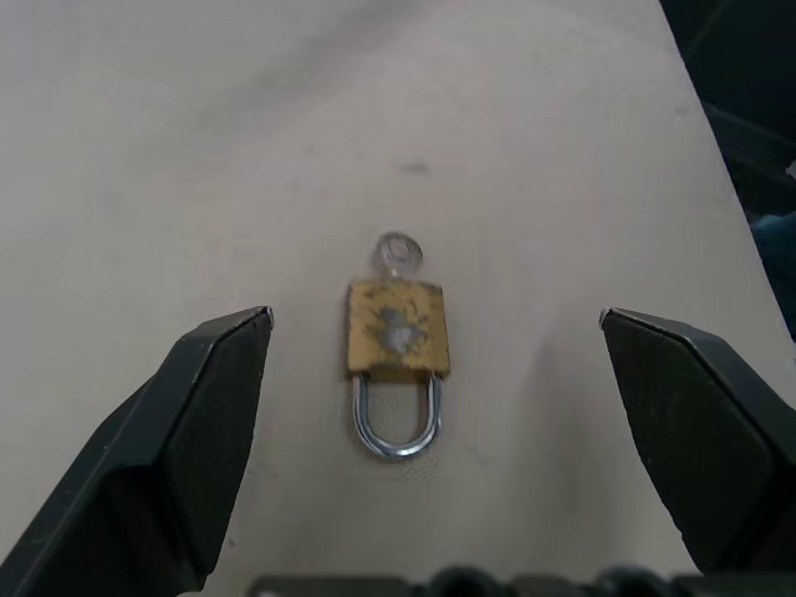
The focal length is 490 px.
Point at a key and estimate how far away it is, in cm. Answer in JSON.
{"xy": [398, 253], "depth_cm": 13.9}
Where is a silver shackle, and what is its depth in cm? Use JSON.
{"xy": [396, 419], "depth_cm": 11.4}
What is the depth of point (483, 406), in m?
0.118
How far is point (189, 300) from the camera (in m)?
0.123
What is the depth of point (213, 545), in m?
0.070
